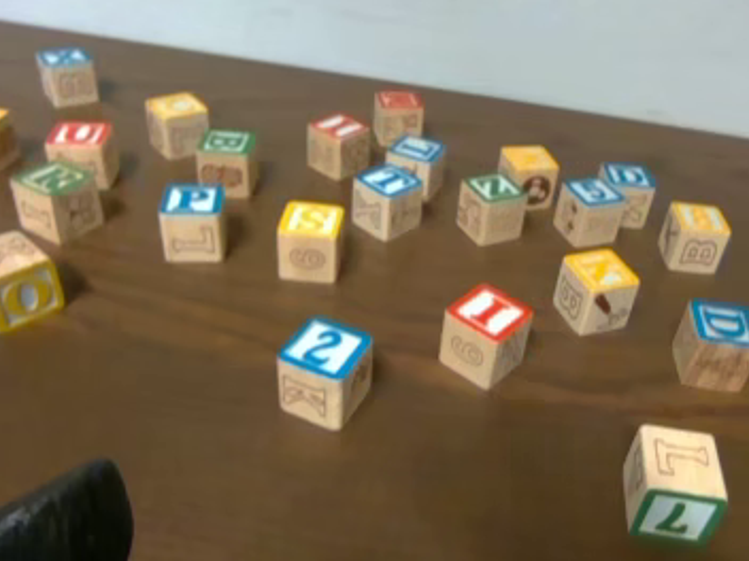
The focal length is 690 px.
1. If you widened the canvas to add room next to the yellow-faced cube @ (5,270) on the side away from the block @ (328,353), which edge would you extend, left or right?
left
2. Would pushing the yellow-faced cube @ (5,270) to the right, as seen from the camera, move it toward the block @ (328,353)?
yes
